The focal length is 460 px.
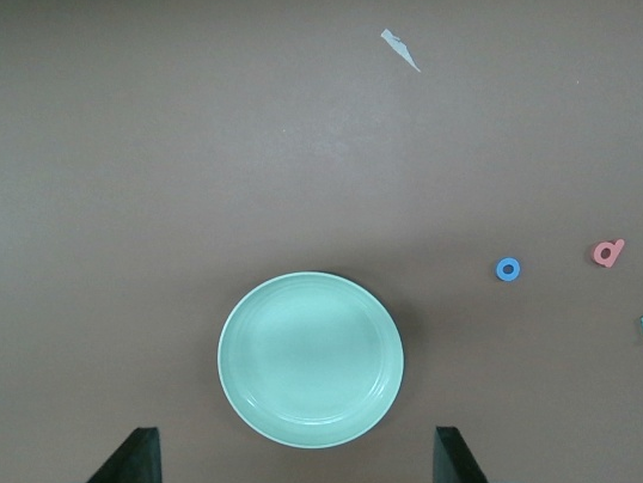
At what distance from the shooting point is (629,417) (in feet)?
1.66

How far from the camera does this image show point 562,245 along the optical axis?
48.8 cm

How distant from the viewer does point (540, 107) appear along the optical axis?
0.47m

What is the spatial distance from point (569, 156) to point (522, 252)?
0.11 m

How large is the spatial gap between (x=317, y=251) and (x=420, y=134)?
0.16 metres

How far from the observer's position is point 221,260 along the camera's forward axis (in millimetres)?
505

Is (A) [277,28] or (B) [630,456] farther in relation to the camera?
(B) [630,456]

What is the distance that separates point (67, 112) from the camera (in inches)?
19.45

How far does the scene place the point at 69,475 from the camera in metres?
0.54

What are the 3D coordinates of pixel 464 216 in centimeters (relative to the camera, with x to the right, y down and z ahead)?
(15.1, -2.6, 48.9)

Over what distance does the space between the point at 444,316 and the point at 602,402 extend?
8.16 inches

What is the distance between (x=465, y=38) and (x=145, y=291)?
42.9 cm

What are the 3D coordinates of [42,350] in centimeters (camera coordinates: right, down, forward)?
(-32.0, 12.5, 52.6)

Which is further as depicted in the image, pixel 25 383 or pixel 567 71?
pixel 25 383

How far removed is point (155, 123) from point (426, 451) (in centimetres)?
46.9

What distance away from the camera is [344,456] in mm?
524

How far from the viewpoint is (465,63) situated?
47.2 centimetres

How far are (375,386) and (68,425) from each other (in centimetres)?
36.3

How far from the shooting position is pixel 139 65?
0.49 meters

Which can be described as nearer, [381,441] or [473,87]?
[473,87]

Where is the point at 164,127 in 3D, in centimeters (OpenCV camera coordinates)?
(-16.5, -11.9, 49.2)
